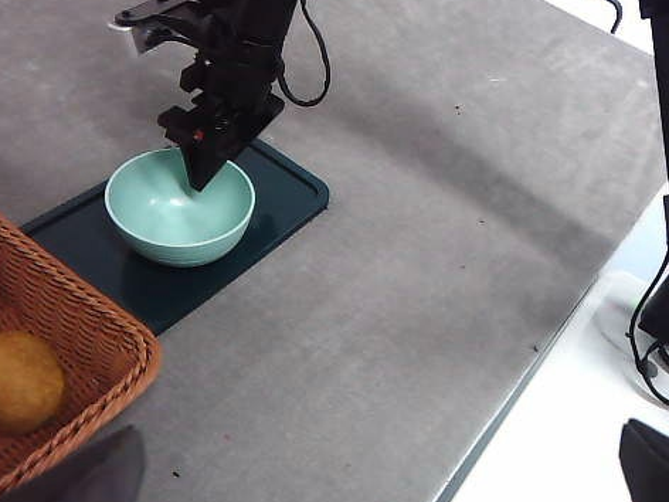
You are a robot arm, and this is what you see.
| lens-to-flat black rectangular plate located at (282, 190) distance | 66.1 centimetres |
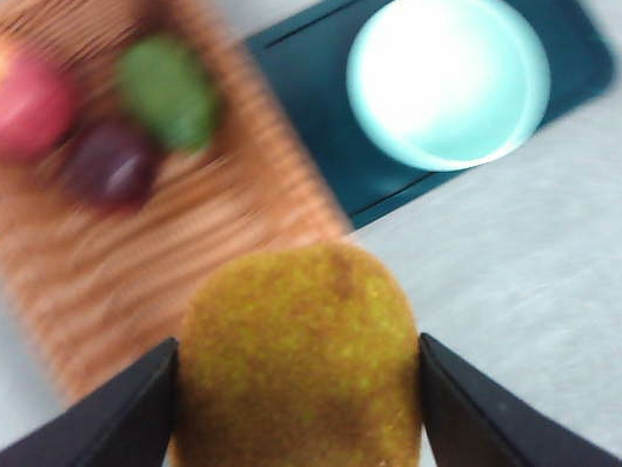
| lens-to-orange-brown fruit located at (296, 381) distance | 10.3 centimetres |
